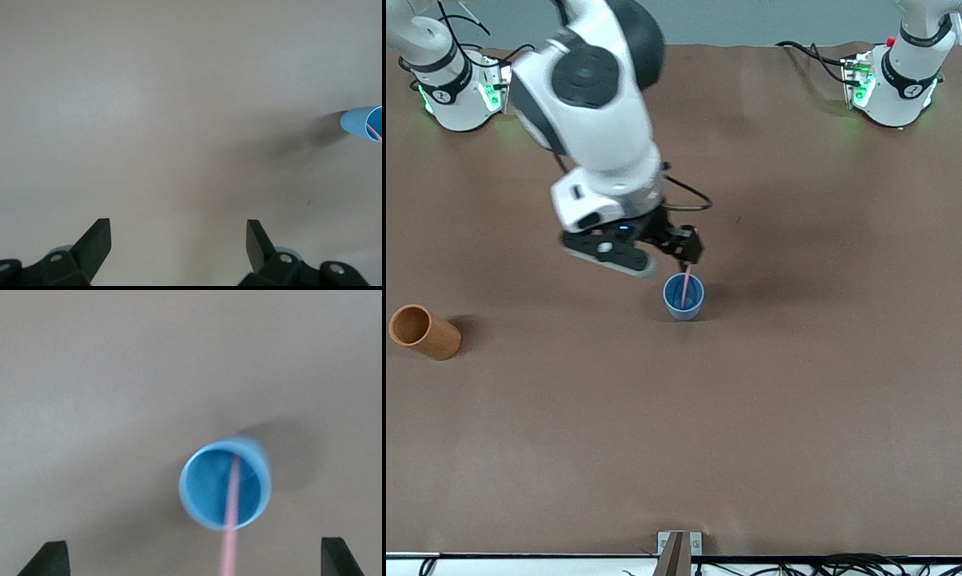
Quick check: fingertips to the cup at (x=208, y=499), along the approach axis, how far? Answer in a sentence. To be level with the cup at (x=208, y=499), the gripper must still advance 263 millimeters.
